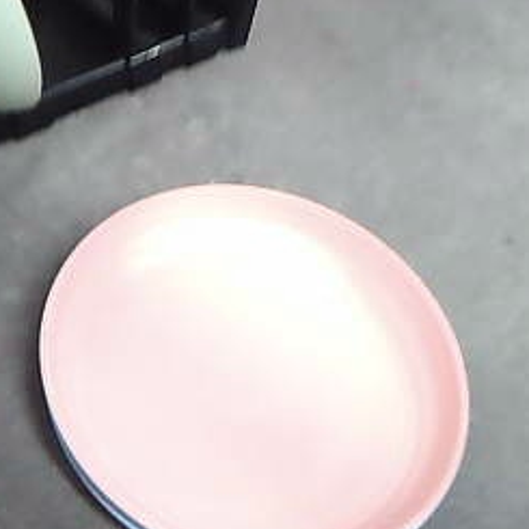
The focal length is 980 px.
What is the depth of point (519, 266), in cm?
57.2
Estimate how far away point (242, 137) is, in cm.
58.7
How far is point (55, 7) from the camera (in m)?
0.61
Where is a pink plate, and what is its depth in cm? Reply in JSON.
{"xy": [255, 372], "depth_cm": 47.1}
